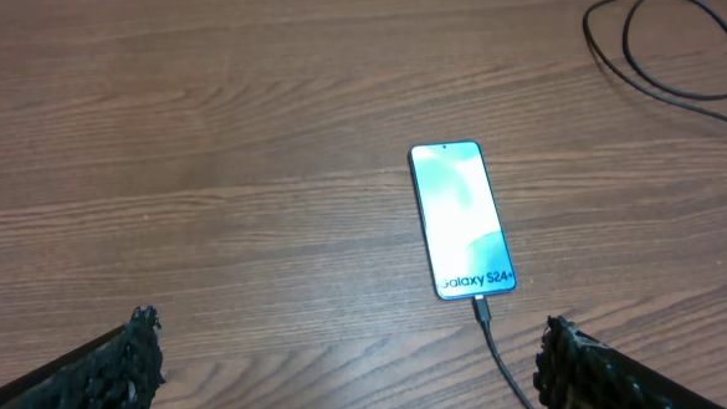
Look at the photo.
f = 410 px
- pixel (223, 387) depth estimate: 33 centimeters.
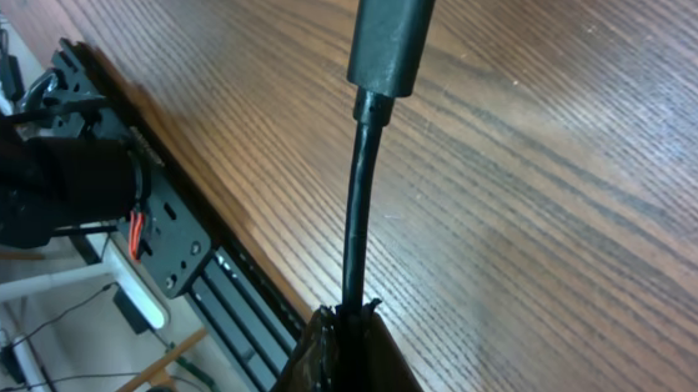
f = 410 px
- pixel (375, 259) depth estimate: 26 centimeters.
